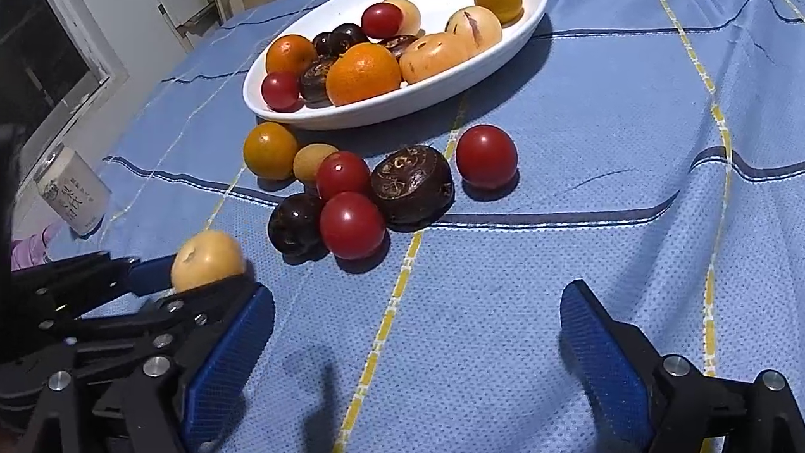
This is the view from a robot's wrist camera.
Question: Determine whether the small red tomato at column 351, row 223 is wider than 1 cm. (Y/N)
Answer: Y.

